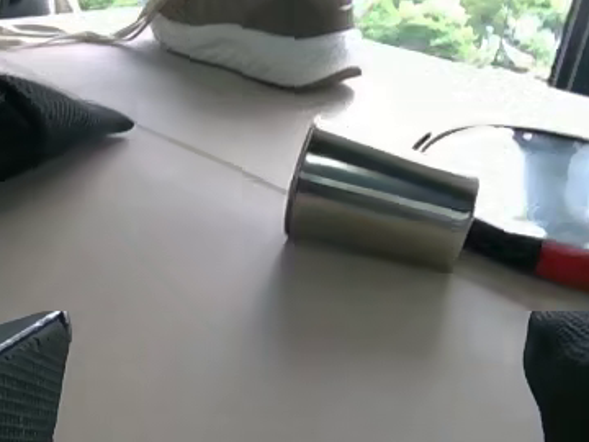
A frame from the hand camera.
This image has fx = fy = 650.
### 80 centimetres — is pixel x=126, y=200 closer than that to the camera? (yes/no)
yes

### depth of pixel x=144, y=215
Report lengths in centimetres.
That's 31.2 centimetres.

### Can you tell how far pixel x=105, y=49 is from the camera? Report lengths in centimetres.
About 59.9 centimetres.

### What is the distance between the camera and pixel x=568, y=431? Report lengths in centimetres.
Estimated at 8.5 centimetres.

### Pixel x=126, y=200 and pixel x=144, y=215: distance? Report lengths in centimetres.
Best guess: 1.9 centimetres.

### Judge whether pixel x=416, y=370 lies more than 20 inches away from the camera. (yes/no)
no

